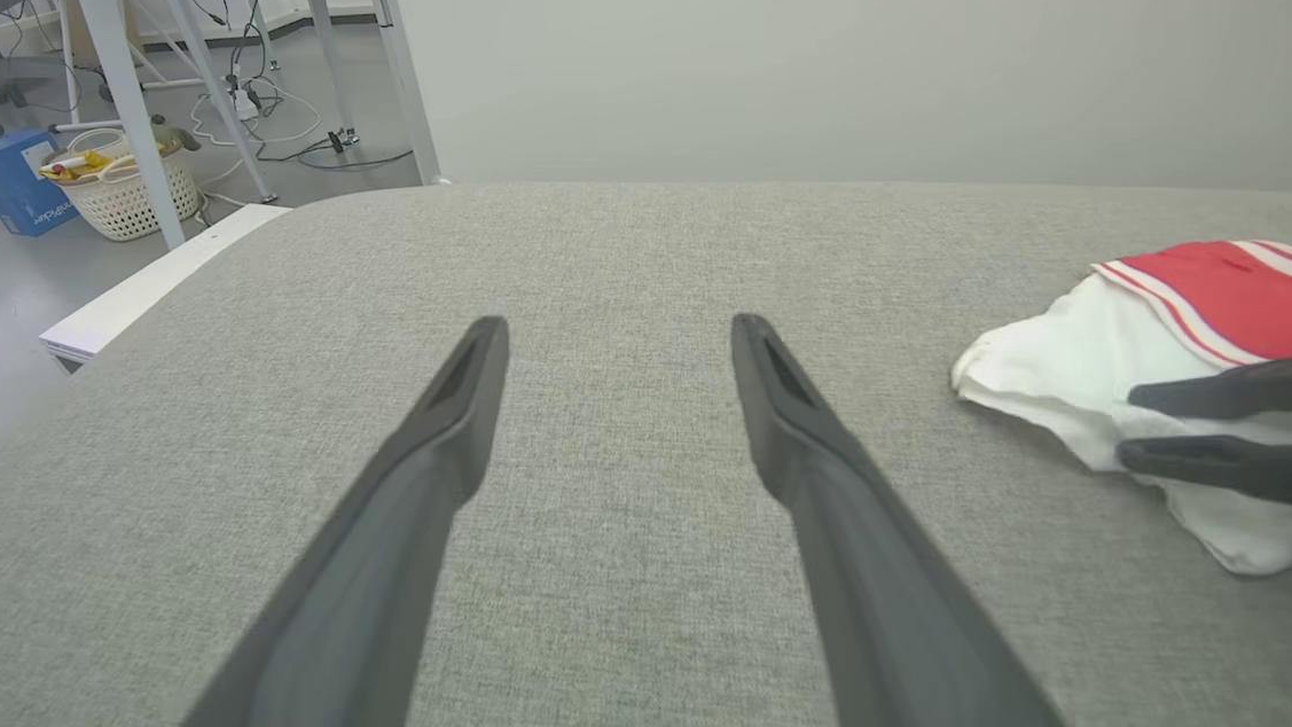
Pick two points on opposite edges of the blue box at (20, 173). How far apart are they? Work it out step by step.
Actual size ≈ 21.4 cm
Edges: (1, 135), (49, 231)
Size in the image = √((49 - 1)² + (231 - 135)²) = 107 px
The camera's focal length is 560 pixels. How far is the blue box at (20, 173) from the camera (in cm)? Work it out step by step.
Distance = focal length × actual size / size in the image = 560 × 21.4 / 107 = 112.0 cm
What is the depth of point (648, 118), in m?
0.60
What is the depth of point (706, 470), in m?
0.19
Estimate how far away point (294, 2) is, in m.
2.60
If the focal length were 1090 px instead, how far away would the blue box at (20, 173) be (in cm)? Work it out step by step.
Distance = focal length × actual size / size in the image = 1090 × 21.4 / 107 = 218.0 cm
